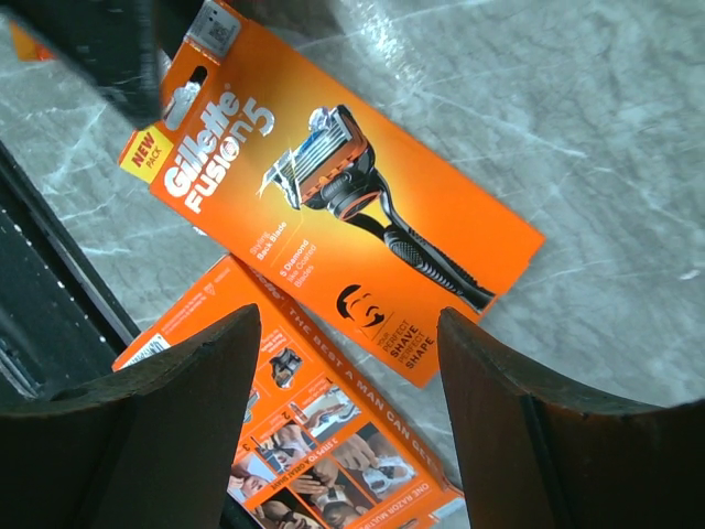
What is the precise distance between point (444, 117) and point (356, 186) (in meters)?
0.060

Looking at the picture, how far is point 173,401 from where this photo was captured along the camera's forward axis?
0.083 m

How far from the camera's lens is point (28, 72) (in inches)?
9.56

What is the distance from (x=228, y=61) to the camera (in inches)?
8.26

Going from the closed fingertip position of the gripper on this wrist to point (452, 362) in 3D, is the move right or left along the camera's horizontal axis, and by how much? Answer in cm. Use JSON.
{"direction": "right", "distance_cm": 3.1}

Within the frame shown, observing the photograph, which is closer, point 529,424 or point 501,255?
point 529,424

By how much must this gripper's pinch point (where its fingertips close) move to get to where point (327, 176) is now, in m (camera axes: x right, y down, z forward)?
(-0.011, -0.060, 0.063)

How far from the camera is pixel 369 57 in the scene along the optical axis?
22.1cm

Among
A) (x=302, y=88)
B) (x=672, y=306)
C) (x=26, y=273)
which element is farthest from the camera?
(x=26, y=273)

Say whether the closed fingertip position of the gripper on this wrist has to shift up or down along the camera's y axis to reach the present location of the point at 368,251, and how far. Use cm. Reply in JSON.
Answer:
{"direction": "up", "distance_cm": 2.4}

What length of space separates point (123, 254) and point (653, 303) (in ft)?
0.982

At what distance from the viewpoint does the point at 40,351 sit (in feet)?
0.887

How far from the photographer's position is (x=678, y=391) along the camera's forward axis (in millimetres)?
234

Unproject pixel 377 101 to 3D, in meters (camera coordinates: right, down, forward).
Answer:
(0.009, -0.083, 0.225)

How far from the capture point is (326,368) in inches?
8.98

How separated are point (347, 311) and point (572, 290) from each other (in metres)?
0.121

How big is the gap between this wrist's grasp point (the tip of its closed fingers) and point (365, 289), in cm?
7.0

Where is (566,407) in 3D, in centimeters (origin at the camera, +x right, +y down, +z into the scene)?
(3.1, 2.1, 6.4)

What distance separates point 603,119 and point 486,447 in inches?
7.52

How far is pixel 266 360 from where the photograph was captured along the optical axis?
230 millimetres

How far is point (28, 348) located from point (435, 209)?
0.267 m

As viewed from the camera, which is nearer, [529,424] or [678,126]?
[529,424]

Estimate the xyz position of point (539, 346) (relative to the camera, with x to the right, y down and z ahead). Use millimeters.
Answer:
(99, 47, 238)

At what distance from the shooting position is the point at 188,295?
0.230m

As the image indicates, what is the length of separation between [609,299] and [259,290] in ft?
0.610

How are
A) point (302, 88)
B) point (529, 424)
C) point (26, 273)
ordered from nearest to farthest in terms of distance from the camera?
point (529, 424) < point (302, 88) < point (26, 273)
